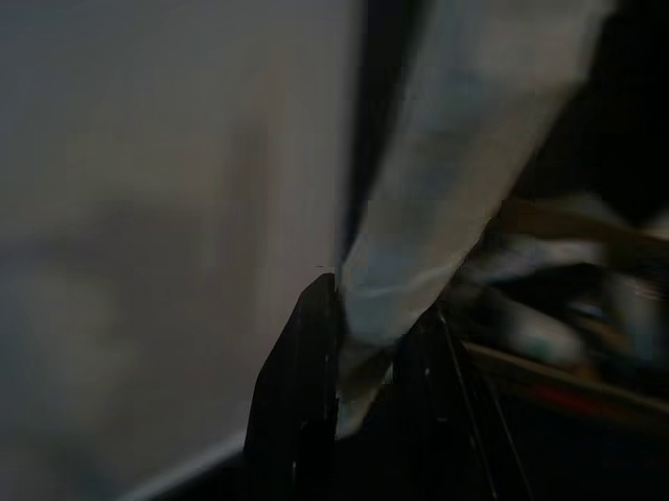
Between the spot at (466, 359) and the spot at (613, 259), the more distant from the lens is the spot at (613, 259).
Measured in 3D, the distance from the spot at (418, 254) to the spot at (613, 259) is 88.3 cm.
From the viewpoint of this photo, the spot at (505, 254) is 78.0 cm away.
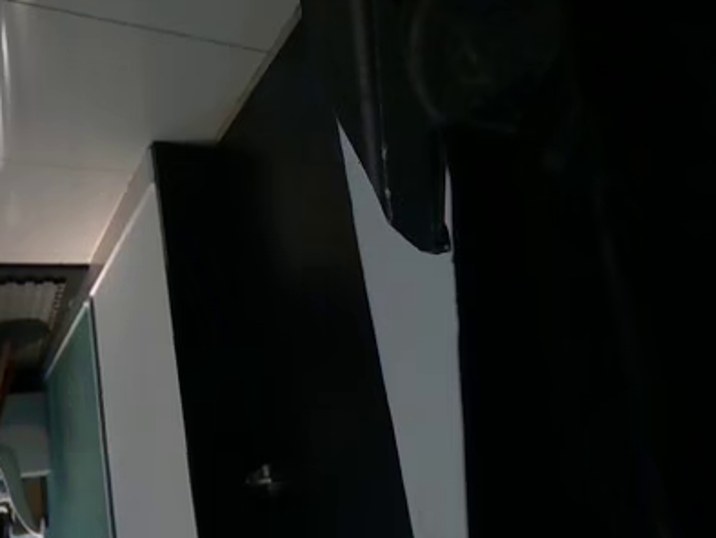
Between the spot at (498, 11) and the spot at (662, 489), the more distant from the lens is the spot at (498, 11).
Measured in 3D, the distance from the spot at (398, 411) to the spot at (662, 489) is 82.3 cm.
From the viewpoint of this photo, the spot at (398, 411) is 86.2 cm away.
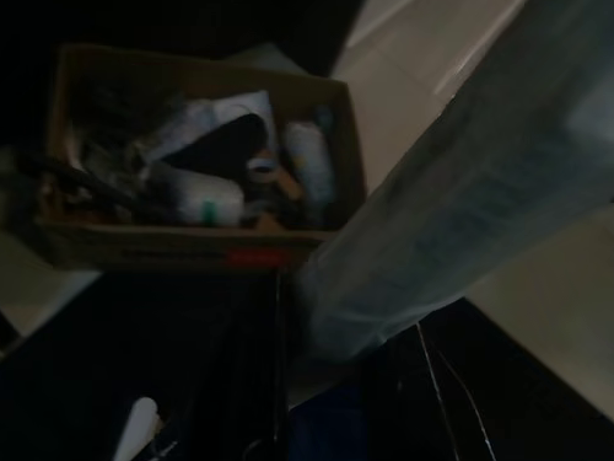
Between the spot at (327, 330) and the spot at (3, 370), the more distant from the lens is the spot at (3, 370).
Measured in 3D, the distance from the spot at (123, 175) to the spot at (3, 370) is 31.9 cm.
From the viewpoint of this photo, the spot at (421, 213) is 6.8 cm away.
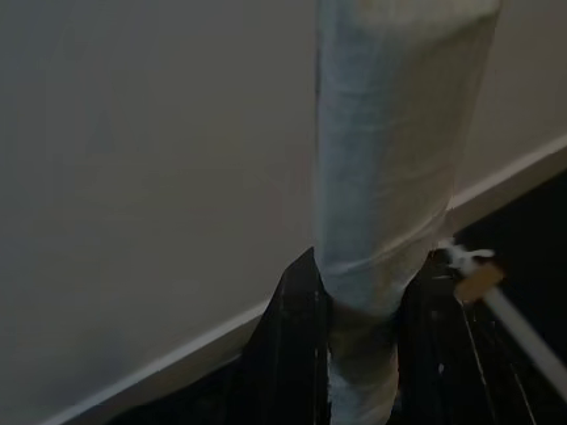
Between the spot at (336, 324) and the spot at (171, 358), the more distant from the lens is the spot at (171, 358).
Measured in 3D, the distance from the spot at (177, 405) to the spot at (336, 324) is 86.2 cm.
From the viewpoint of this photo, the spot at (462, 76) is 6.2 cm away.
